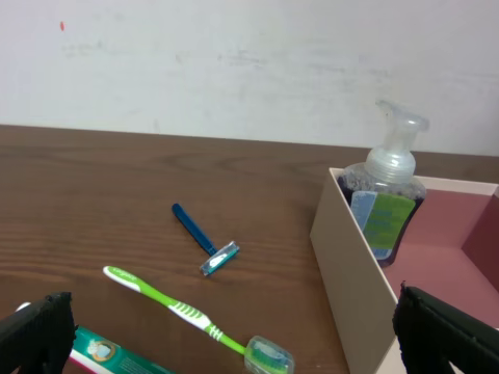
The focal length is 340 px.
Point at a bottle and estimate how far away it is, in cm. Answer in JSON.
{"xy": [384, 191], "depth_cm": 30.5}
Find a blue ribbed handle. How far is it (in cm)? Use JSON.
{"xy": [197, 233], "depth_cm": 36.9}
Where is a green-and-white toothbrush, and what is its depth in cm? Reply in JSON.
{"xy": [268, 358], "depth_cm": 24.0}
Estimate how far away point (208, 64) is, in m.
0.55
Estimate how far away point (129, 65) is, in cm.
54.2
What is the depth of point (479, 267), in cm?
37.5
